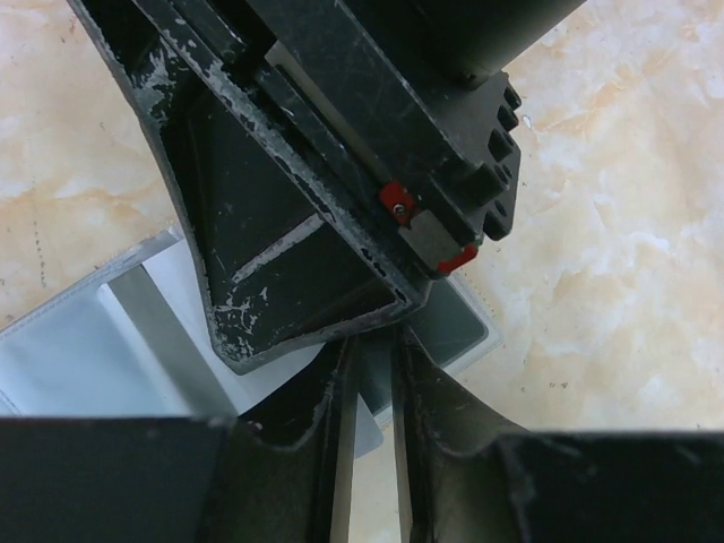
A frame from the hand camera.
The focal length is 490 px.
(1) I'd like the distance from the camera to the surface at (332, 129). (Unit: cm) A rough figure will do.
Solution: Roughly 8 cm from the viewpoint.
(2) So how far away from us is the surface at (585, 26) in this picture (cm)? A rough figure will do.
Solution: Depth: 21 cm.
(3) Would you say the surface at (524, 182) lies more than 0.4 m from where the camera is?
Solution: No
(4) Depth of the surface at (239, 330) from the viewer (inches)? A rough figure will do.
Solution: Estimated at 5 in.
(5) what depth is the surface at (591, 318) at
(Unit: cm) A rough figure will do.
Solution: 20 cm, roughly.
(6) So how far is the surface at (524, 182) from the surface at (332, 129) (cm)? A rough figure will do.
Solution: They're about 14 cm apart.
